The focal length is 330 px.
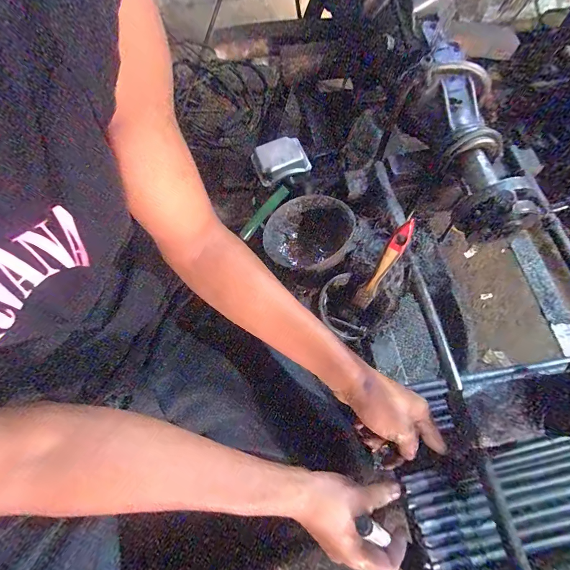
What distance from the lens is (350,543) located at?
0.319 meters

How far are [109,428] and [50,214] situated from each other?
194 millimetres

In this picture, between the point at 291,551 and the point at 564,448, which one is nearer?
the point at 564,448

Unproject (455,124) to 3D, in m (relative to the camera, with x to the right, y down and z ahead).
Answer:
(0.228, -0.215, 0.443)

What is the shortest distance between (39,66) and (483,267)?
1.321 metres

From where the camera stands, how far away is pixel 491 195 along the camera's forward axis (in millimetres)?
390

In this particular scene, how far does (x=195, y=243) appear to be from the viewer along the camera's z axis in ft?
1.169

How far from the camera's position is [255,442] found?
0.422m

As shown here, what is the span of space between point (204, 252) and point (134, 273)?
78 mm

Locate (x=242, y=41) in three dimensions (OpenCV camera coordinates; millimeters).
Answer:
(-91, -517, 703)

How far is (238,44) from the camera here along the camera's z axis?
0.692 m

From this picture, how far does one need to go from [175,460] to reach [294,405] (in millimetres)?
172

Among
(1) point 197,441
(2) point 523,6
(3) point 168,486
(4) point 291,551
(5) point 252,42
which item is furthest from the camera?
(2) point 523,6

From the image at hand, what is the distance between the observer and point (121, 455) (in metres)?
0.296

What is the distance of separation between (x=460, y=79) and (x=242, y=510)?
0.565 metres

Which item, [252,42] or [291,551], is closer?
[252,42]

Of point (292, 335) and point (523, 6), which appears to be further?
point (523, 6)

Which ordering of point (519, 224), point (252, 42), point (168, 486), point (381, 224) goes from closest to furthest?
point (168, 486) < point (519, 224) < point (381, 224) < point (252, 42)

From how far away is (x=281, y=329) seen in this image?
37.5cm

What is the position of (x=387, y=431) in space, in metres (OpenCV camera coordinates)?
(0.103, 0.147, 0.332)

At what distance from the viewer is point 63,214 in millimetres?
249

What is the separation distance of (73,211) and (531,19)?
240.2 cm

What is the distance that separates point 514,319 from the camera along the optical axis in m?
1.131
